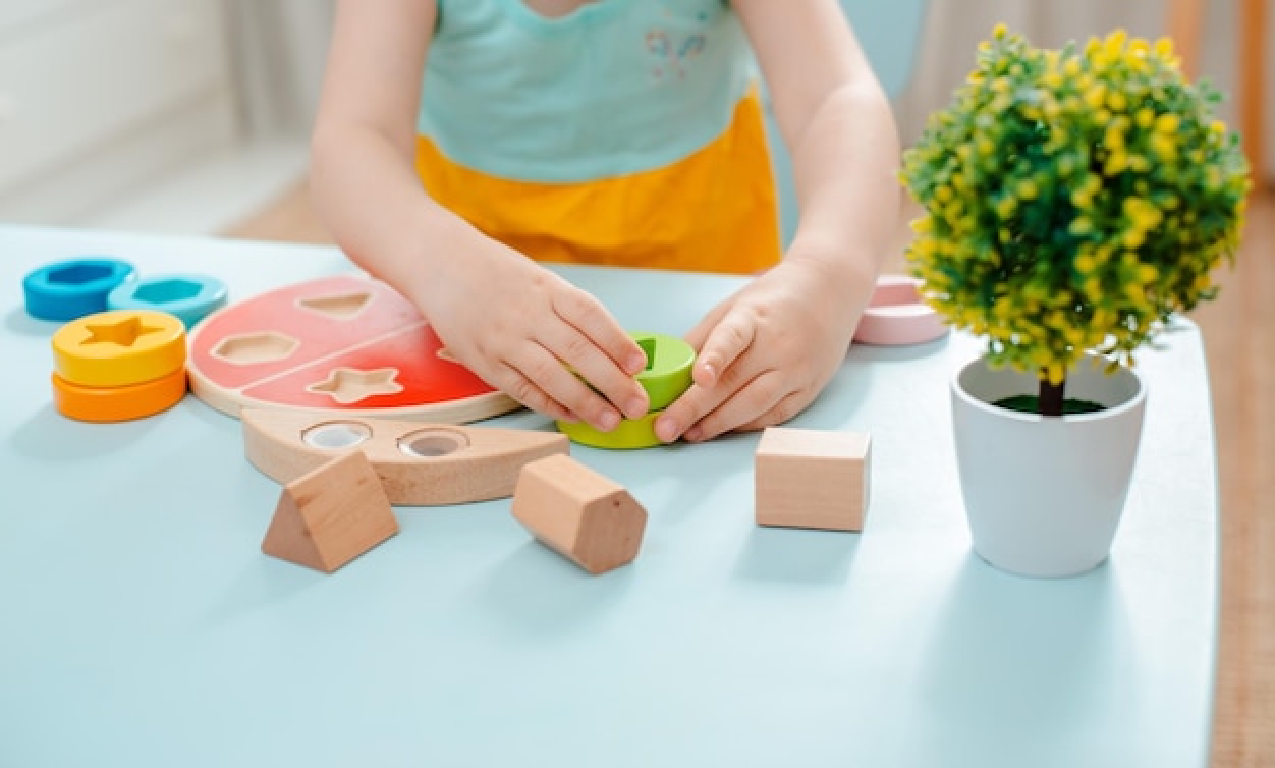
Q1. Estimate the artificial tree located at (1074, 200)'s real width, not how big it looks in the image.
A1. Approximately 12.7 cm.

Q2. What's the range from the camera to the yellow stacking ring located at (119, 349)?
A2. Approximately 109.5 cm.

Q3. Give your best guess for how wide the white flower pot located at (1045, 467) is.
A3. Approximately 8.5 cm.

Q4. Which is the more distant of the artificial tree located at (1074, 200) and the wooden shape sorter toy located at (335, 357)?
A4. The wooden shape sorter toy.

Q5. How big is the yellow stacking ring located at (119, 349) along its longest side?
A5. Approximately 6.2 cm.

